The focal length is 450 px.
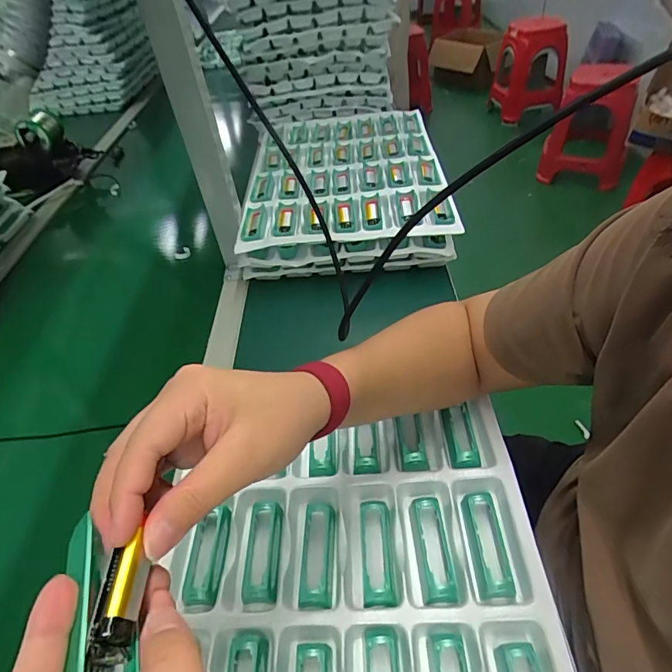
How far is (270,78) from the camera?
1004 millimetres

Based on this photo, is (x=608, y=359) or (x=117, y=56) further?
(x=117, y=56)

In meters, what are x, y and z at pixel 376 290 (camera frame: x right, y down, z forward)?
(0.061, -0.068, 0.675)

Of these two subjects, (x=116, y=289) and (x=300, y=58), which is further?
(x=116, y=289)

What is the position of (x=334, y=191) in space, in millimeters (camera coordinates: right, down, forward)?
(-3, -233, 726)

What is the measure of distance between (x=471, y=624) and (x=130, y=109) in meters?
1.67

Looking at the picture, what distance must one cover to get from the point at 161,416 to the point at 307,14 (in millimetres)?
962

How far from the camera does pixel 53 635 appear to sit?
0.19 meters

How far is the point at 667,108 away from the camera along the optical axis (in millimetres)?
1590

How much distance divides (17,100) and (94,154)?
0.18 metres

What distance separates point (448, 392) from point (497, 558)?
142 millimetres

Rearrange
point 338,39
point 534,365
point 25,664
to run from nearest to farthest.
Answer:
point 25,664 → point 534,365 → point 338,39

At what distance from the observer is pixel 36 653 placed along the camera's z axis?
7.17 inches

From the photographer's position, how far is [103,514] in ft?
0.72

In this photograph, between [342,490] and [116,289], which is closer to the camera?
[342,490]

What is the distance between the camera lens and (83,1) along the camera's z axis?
1317 mm

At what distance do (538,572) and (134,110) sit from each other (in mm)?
1663

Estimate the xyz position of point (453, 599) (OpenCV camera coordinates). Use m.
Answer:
(0.090, 0.204, 0.347)

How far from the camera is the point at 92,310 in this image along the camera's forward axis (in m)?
1.35

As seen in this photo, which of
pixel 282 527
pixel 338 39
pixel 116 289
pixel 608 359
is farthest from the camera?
pixel 116 289

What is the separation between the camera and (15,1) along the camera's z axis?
0.89 m

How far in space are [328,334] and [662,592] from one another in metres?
0.48

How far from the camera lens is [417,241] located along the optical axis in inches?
24.47
